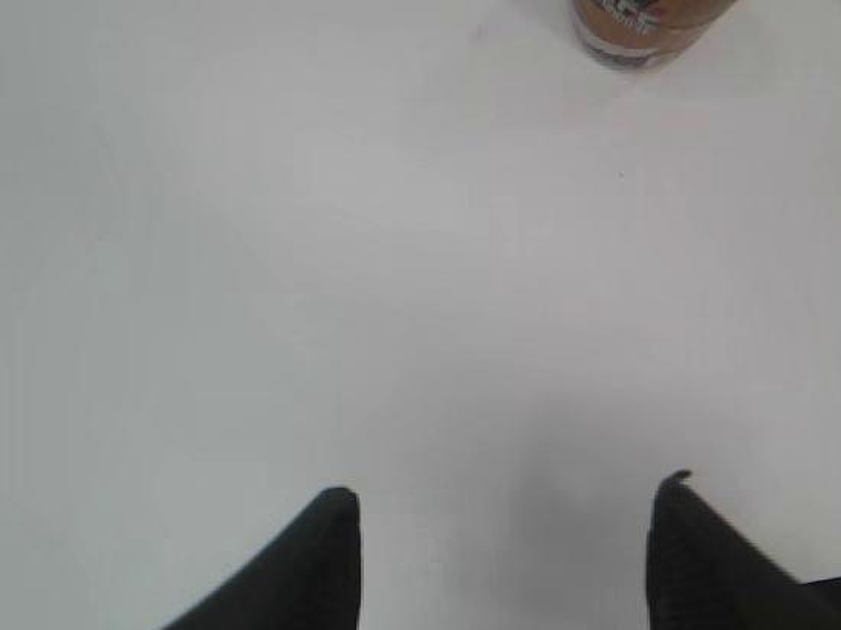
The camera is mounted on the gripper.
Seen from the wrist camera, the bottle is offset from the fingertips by 47 mm to the right.
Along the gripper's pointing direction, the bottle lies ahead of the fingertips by 196 mm.
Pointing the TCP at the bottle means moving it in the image up.
